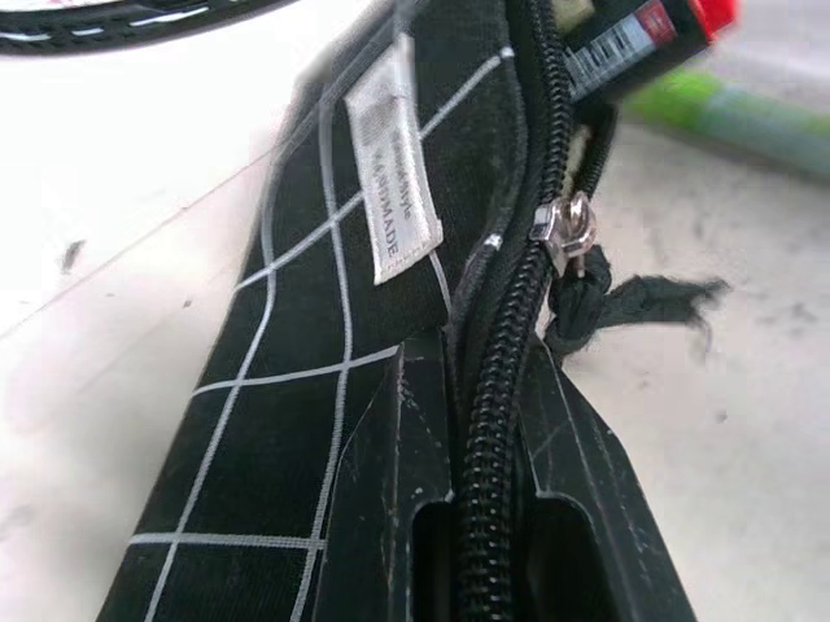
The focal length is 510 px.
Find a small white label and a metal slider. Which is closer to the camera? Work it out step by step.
Small white label: at (405, 226), depth ≈ 11.8 cm
Metal slider: at (563, 227), depth ≈ 7.5 cm
Depths: 7.5 < 11.8
Answer: metal slider
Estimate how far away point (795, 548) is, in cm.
11.1
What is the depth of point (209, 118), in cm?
23.3
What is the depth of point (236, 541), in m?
0.11
